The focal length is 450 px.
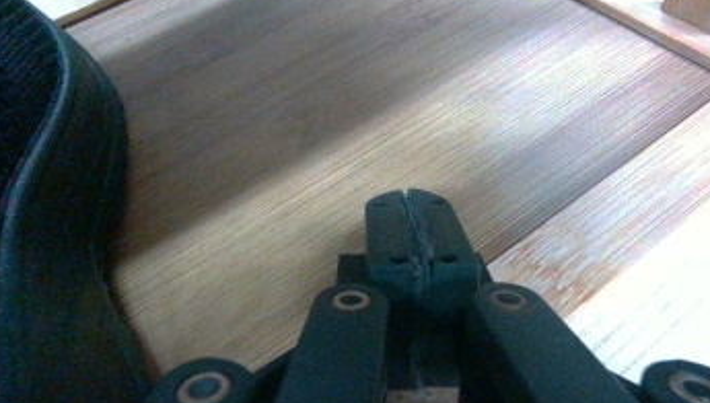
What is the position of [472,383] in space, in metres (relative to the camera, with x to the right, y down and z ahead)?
(0.019, 0.030, 0.072)

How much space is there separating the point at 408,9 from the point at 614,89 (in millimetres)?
79

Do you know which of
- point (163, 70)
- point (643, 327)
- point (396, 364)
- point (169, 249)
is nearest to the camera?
point (396, 364)

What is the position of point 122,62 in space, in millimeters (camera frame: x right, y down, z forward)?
(-89, -53, 174)

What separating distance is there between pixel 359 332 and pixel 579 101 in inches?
4.29

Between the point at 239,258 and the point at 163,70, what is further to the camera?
the point at 163,70

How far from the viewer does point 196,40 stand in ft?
0.581

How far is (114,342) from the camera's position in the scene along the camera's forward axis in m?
0.089

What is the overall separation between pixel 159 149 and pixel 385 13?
0.315 feet

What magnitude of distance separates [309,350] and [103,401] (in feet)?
0.147

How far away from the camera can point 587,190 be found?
11.0 cm

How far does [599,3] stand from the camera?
154 millimetres

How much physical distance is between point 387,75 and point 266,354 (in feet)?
0.321

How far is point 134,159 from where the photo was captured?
0.476 feet

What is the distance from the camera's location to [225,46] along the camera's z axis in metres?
0.173

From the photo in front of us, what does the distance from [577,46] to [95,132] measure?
0.153m

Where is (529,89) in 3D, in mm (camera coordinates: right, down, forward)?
(55, -35, 140)

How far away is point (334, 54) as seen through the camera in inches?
6.36

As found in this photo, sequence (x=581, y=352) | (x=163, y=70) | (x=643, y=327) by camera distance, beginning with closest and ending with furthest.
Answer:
(x=581, y=352) → (x=643, y=327) → (x=163, y=70)

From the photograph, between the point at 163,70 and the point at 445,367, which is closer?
the point at 445,367

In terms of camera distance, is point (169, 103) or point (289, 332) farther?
point (169, 103)

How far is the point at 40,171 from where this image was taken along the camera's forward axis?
0.338 ft

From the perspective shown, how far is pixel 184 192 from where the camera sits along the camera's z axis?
13.5 centimetres
